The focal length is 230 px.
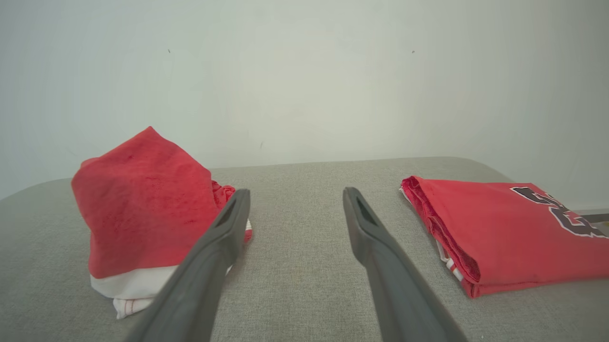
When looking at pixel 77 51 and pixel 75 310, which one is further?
pixel 77 51

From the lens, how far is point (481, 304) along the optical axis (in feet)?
0.63

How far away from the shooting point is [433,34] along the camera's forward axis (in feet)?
1.63

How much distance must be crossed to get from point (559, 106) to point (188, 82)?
0.92 m

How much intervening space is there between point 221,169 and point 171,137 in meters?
0.25

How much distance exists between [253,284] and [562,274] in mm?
287

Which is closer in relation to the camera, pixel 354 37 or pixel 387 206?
pixel 387 206

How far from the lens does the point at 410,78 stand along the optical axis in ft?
1.76

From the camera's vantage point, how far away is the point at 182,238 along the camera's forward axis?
0.20m

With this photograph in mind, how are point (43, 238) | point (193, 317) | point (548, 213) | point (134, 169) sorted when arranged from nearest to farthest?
point (193, 317) → point (134, 169) → point (548, 213) → point (43, 238)

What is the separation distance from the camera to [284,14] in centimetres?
49.2

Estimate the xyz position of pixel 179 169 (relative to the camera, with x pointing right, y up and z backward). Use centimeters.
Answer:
(-10.9, 1.5, -20.3)

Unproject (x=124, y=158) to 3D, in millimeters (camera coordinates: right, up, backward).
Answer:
(-143, 23, -183)

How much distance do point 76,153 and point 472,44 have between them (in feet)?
3.48

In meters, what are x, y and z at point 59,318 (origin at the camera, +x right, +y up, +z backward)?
(-0.230, -0.124, -0.204)

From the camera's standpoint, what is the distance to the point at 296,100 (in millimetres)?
568

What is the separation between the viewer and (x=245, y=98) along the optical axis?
1.870ft

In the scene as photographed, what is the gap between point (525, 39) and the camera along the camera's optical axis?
49.2 cm

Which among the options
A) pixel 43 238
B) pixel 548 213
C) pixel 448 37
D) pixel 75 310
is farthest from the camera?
pixel 448 37

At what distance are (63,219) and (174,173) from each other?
289mm

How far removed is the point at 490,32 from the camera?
49.1cm

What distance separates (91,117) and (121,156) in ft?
2.03
